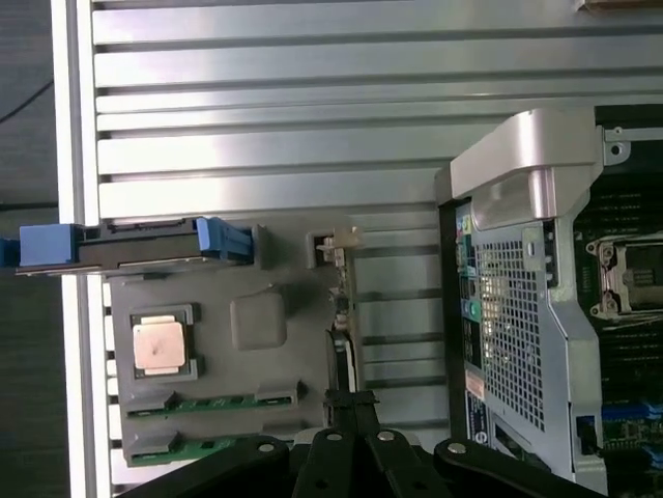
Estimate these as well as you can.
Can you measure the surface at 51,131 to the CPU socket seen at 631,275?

145.5 cm

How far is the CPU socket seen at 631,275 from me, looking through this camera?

35.6 cm

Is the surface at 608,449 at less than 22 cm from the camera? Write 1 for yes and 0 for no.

0

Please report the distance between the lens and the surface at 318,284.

36.4 cm

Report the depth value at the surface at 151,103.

37.1 cm

